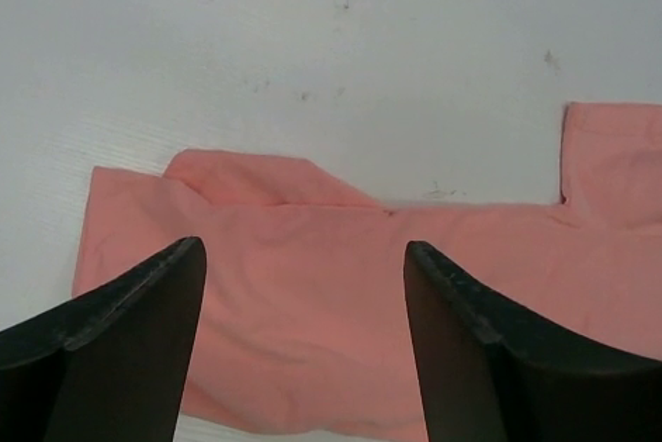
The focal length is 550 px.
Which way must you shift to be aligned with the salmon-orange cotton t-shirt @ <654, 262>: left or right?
right
